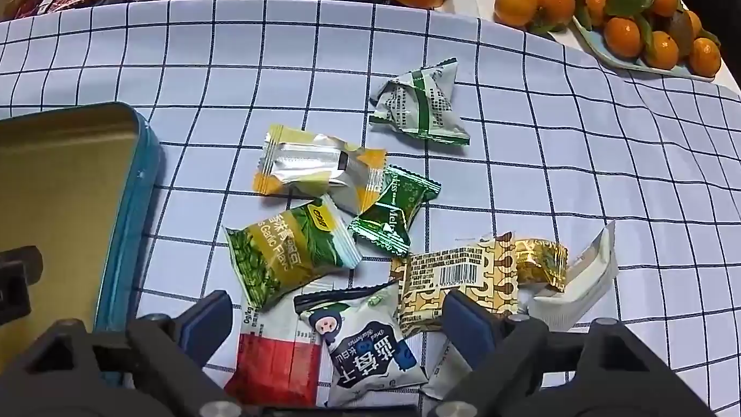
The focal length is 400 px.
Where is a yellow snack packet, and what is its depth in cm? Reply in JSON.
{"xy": [311, 164], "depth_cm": 23.5}
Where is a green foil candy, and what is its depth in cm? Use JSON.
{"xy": [386, 220], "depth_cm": 21.6}
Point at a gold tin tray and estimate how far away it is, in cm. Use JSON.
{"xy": [41, 179], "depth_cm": 26.1}
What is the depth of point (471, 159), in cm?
25.3
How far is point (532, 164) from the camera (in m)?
0.250
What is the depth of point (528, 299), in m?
0.194
